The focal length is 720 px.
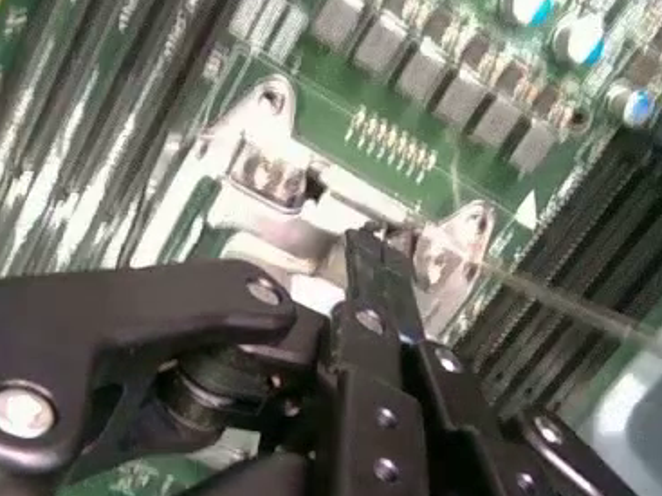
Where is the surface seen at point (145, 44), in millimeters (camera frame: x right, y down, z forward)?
(-38, -41, 147)

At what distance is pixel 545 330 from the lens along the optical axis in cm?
18.6

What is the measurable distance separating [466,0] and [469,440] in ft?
0.310

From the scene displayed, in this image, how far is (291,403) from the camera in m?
0.116

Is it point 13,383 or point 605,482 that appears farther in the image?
point 605,482

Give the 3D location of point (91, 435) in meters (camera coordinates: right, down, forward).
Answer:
(-0.033, 0.026, 0.095)

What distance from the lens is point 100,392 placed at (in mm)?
95

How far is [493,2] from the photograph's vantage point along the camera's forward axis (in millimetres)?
154

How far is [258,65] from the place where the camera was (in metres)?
0.152

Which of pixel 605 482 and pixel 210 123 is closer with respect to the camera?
pixel 605 482

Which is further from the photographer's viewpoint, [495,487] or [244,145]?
[244,145]

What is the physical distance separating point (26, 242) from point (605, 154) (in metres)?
0.134

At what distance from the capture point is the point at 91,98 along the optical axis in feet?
0.489

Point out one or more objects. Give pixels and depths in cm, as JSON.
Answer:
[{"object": "lever", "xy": [603, 318], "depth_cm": 18.6}]

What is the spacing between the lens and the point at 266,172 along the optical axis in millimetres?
157

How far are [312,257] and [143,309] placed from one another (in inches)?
2.84

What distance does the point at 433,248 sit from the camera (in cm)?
16.8

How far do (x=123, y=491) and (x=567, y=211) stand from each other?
137 millimetres
